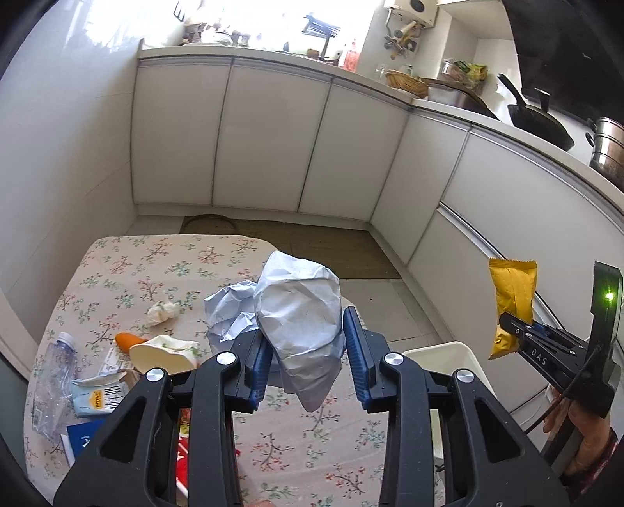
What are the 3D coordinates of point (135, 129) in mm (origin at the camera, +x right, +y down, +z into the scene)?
(-719, -512, 684)

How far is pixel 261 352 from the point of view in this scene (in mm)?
83

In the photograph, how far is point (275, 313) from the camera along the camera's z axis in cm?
9.8

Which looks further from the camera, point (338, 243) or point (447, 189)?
point (338, 243)

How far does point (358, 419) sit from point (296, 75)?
1.045 meters

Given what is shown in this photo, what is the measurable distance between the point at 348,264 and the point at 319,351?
0.962m

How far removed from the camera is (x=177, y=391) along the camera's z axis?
2.33 inches

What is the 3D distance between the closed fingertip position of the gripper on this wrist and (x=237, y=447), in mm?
236

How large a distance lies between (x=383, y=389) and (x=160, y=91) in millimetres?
1070

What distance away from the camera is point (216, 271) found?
0.441m

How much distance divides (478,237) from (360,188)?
0.636 metres

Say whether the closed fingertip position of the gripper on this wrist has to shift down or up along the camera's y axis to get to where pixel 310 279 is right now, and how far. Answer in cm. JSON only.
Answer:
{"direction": "up", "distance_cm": 2.4}

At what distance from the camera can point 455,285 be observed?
0.716 m

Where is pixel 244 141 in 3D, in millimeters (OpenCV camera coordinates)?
(-271, -456, 865)

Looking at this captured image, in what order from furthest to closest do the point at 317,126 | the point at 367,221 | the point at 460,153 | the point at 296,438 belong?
the point at 367,221
the point at 317,126
the point at 460,153
the point at 296,438

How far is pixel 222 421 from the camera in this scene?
0.155 ft

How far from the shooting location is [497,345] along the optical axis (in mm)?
194

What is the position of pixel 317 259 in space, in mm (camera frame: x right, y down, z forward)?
(22, 17, 1022)

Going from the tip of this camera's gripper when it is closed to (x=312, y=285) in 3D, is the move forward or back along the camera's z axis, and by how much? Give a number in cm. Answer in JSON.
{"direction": "back", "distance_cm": 2.3}

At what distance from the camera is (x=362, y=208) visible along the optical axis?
120.7 centimetres

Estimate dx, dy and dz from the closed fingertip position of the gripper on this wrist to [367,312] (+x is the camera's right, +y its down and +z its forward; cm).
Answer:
(20.1, 17.2, 71.0)

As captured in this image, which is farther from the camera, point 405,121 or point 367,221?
point 367,221

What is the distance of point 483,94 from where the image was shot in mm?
944

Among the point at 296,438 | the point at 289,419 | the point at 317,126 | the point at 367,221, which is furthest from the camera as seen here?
the point at 367,221

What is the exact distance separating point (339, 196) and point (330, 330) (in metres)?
1.083

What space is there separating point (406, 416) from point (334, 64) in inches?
62.96

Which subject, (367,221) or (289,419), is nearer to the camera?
(289,419)
